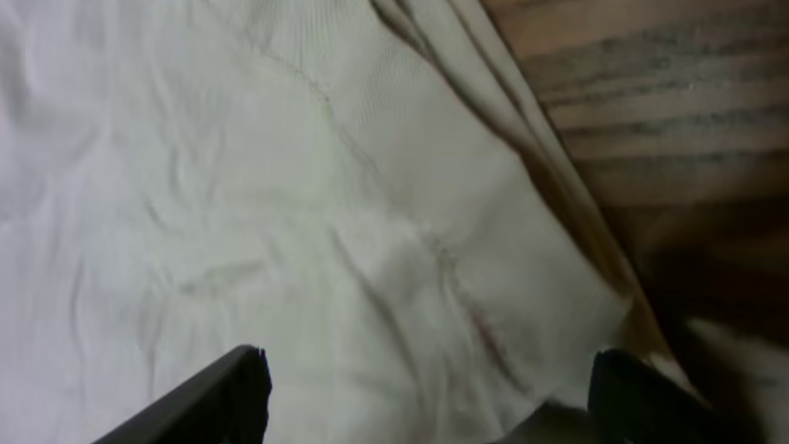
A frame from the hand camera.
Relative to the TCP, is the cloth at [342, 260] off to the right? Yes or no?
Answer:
No.
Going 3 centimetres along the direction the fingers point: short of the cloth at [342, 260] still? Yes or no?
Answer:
Yes.
